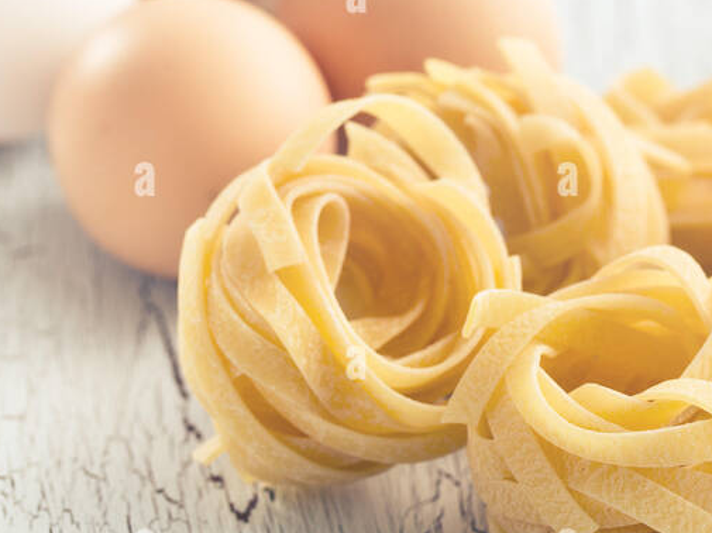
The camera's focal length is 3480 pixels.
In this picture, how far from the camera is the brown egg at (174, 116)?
From the lens, the brown egg at (174, 116) is about 58.2 centimetres away.
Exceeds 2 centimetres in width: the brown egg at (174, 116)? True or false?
true
